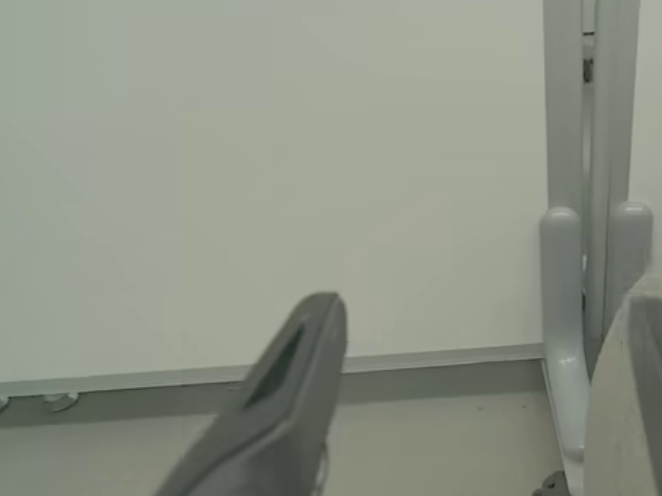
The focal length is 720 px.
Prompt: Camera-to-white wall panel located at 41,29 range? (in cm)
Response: 64.4 cm

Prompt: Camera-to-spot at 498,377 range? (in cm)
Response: 79.2 cm

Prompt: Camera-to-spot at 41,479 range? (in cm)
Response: 80.5 cm

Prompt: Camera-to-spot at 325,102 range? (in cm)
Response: 63.7 cm

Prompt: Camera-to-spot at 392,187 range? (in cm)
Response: 66.5 cm

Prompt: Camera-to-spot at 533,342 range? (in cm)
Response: 72.4 cm

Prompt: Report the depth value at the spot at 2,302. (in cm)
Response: 78.8 cm

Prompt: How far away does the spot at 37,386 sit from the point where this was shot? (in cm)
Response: 83.9 cm

